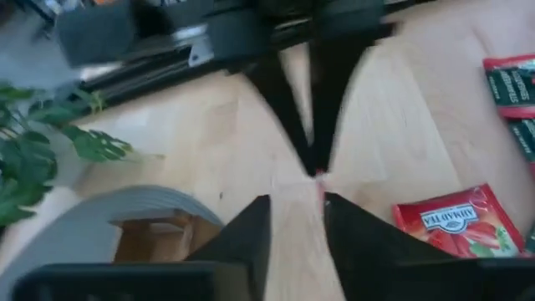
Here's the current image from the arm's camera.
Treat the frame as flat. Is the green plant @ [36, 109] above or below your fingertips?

Above.

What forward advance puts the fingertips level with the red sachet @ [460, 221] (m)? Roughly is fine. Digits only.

0.05

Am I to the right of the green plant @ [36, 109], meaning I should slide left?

Yes.

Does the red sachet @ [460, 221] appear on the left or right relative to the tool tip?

right

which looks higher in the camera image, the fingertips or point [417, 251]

The fingertips.

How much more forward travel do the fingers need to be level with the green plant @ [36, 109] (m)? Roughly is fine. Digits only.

0.20

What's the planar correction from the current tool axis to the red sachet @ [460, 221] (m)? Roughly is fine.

0.11 right / 0.04 down

